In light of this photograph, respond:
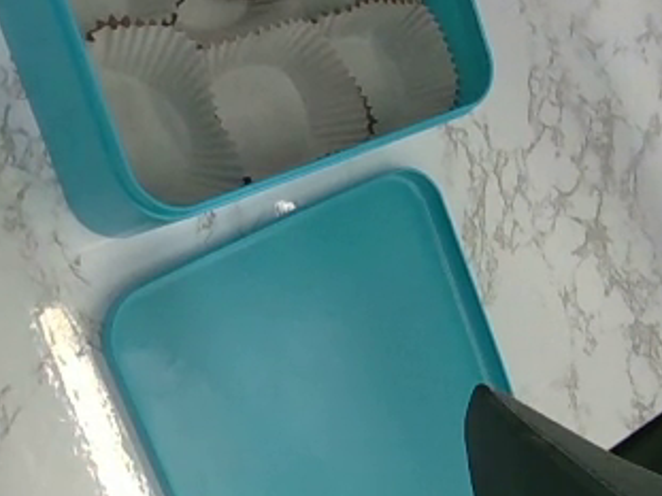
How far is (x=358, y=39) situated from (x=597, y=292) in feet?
0.679

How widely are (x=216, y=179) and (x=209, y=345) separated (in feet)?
0.231

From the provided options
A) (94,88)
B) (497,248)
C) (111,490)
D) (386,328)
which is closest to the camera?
(94,88)

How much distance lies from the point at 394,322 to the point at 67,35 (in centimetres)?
20.9

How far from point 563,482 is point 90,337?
24.5cm

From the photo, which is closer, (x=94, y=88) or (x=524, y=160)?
(x=94, y=88)

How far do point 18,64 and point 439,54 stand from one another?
18.9cm

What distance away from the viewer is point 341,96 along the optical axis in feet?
1.214

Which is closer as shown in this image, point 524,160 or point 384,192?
point 384,192

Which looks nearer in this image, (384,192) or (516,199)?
(384,192)

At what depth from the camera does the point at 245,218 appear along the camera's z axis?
36.5cm

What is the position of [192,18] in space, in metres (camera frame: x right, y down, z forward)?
(-0.059, -0.097, 0.354)

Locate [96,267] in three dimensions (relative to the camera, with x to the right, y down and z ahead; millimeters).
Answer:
(-93, 7, 322)

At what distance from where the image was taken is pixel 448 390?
42.1 cm

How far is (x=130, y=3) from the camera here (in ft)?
1.098

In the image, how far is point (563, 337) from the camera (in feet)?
1.552

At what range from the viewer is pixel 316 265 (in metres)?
0.384

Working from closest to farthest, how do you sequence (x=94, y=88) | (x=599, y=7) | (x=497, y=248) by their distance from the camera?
(x=94, y=88) → (x=497, y=248) → (x=599, y=7)

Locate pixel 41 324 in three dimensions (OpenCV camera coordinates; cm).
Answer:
(-11.0, 2.9, 30.7)

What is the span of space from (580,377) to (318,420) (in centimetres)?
17.6

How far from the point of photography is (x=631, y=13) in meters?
0.536

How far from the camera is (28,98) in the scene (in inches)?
12.24

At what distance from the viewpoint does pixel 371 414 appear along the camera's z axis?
0.393 m
